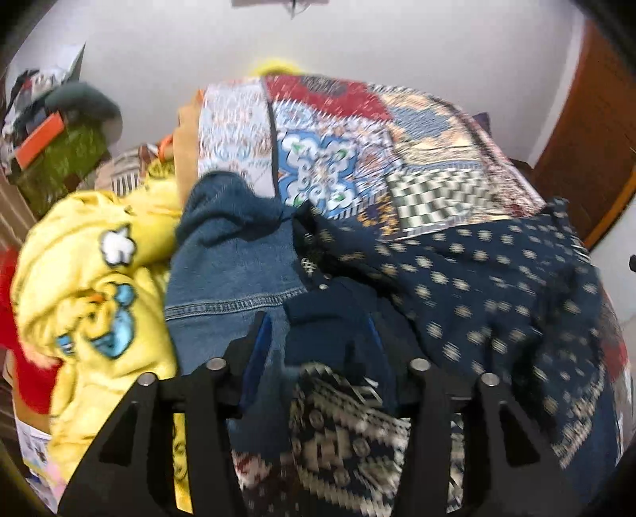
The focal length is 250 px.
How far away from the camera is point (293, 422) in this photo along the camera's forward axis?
152mm

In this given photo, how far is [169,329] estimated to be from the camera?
18.0 centimetres

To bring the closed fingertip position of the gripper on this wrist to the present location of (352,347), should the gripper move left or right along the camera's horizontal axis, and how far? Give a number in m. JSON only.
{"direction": "right", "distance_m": 0.026}

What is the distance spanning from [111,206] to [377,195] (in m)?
0.355

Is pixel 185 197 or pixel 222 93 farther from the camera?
pixel 222 93

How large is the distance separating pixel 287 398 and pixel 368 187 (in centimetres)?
27.9

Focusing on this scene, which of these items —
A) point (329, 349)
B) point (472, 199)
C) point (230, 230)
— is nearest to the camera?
point (329, 349)

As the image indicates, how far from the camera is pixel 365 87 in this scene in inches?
17.25

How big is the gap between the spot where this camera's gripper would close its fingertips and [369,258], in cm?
8.5

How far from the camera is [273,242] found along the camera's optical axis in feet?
0.881

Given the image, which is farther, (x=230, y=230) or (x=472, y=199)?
(x=472, y=199)

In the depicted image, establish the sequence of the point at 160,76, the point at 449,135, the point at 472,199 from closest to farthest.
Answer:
1. the point at 472,199
2. the point at 449,135
3. the point at 160,76

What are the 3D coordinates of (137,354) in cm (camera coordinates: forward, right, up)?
(13.5, -13.6, -7.3)

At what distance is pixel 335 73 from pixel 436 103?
28.49 inches

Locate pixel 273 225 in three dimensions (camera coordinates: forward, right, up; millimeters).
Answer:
(270, -51, 36)

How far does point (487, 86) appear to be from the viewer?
91.5 centimetres

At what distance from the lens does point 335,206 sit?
33.0 cm

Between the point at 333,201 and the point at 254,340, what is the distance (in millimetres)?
266

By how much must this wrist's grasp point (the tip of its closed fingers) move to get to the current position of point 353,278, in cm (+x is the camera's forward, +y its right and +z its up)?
(7.7, 3.1, 1.7)

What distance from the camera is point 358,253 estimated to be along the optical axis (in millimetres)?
197

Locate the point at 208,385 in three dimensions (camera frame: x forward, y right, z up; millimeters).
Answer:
(64, -35, -40)

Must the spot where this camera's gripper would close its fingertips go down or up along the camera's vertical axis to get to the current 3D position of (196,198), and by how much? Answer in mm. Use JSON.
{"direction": "up", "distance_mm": 98}

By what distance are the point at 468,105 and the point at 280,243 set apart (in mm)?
1510

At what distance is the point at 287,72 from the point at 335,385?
1173mm

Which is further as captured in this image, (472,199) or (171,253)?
(472,199)

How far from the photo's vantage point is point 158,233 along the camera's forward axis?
220mm

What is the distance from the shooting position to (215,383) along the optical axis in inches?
2.58
